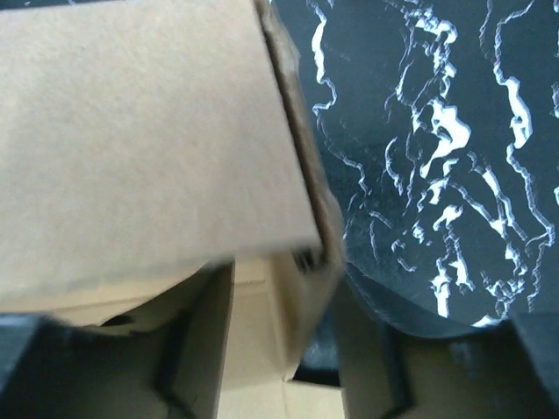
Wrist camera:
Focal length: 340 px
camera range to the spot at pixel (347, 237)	22.8 cm.
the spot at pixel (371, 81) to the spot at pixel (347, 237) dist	11.6 cm.
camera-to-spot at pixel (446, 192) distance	23.5 cm.
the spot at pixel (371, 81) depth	24.9 cm.
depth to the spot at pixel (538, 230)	23.1 cm.
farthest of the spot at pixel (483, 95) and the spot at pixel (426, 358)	The spot at pixel (483, 95).
